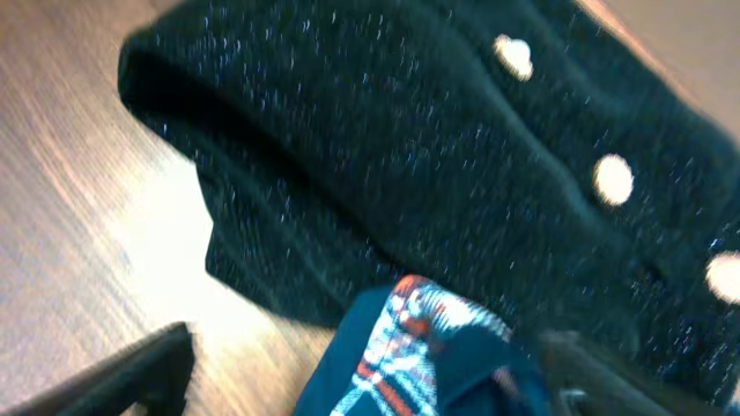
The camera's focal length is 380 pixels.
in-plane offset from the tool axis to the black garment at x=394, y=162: Right: 1.0 cm; up: 2.3 cm
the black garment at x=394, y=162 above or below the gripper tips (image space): Above
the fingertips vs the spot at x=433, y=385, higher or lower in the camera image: Higher
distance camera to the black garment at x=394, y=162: 14.8 cm
